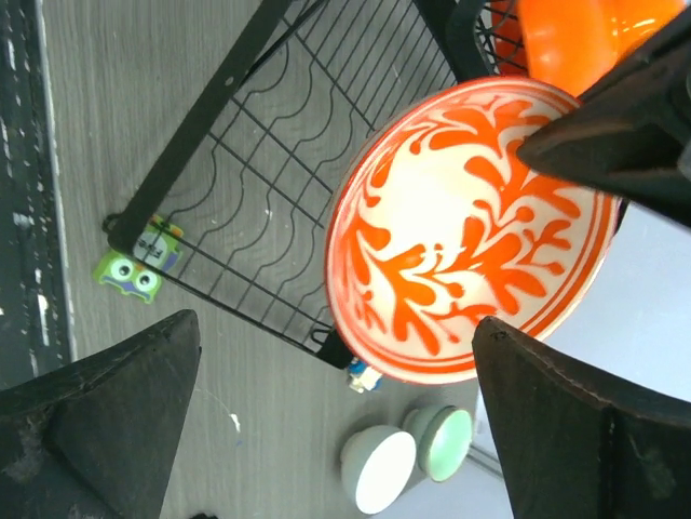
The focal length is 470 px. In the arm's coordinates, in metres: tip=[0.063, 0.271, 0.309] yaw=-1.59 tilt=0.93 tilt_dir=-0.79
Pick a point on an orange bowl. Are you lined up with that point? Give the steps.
Orange bowl: at (583, 32)
Where the gripper would land if lowered straight down: (73, 216)
Gap right in the picture: about 0.197 m
Gap up in the picture: about 0.115 m
Picture right, in the arm's axes = (cos(yaw), sin(yaw)) = (cos(-1.59), sin(-1.59)) = (-0.019, -1.000)
Picture up, in the arm's axes = (-sin(yaw), cos(yaw)) = (1.000, -0.019)
Move = gap right * picture right + gap up * picture up = 0.197 * (-0.019, -1.000) + 0.115 * (1.000, -0.019) = (0.111, -0.199) m
New position = tip + move = (0.063, 0.271) + (0.111, -0.199) = (0.174, 0.072) m
Distance to move = sqrt(0.111^2 + (-0.199)^2) = 0.228 m
Lined up (within 0.02 m)? 0.228 >= 0.02, so no
